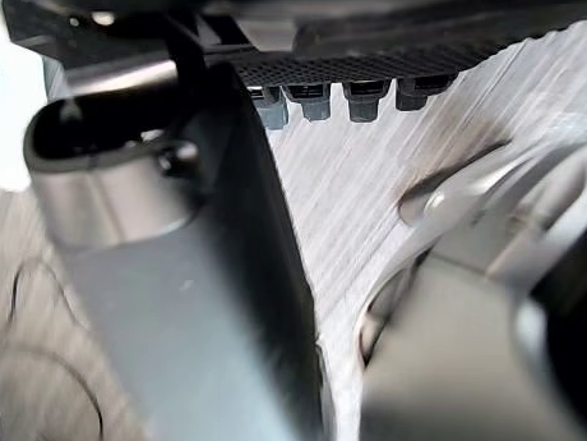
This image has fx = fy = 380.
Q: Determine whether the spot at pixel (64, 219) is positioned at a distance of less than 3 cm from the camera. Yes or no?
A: No.
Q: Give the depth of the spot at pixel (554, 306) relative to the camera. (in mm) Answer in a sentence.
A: The z-distance from the camera to the spot at pixel (554, 306) is 147 mm.
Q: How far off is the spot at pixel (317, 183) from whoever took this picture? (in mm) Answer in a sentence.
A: The spot at pixel (317, 183) appears at a camera distance of 608 mm.
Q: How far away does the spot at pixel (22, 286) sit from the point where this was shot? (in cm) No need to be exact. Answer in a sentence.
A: From where the picture was taken, the spot at pixel (22, 286) is about 88 cm away.
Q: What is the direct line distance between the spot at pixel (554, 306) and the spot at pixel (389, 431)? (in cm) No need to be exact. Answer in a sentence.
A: The spot at pixel (554, 306) and the spot at pixel (389, 431) sit about 9 cm from each other.
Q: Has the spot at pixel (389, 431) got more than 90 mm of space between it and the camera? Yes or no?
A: Yes.
